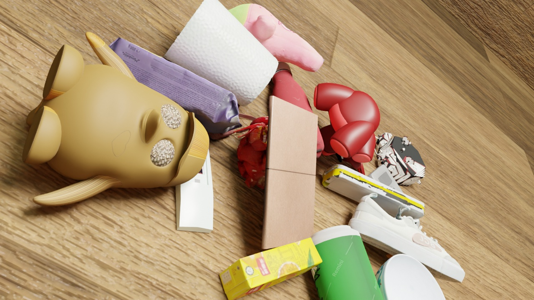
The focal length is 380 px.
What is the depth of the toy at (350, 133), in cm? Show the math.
Opposite edges: (359, 91), (359, 172)
Actual size parallel to the image plane ≈ 16.1 cm
Size in pixels = 172 - 91 = 81 px
Depth = focal length · actual size / size in pixels = 380 · 16.1 / 81 = 75.5 cm
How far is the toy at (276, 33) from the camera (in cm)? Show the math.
Opposite edges: (236, 6), (316, 70)
Actual size parallel to the image plane ≈ 20.3 cm
Size in pixels = √((316 - 236)² + (70 - 6)²) = 102 px
Depth = focal length · actual size / size in pixels = 380 · 20.3 / 102 = 75.6 cm
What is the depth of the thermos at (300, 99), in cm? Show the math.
Opposite edges: (275, 72), (323, 150)
Actual size parallel to the image plane ≈ 17.6 cm
Size in pixels = √((323 - 275)² + (150 - 72)²) = 92 px
Depth = focal length · actual size / size in pixels = 380 · 17.6 / 92 = 72.7 cm
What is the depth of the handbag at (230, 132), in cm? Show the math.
Opposite edges: (211, 139), (249, 115)
Actual size parallel to the image plane ≈ 7.8 cm
Size in pixels = √((249 - 211)² + (139 - 115)²) = 45 px
Depth = focal length · actual size / size in pixels = 380 · 7.8 / 45 = 65.9 cm
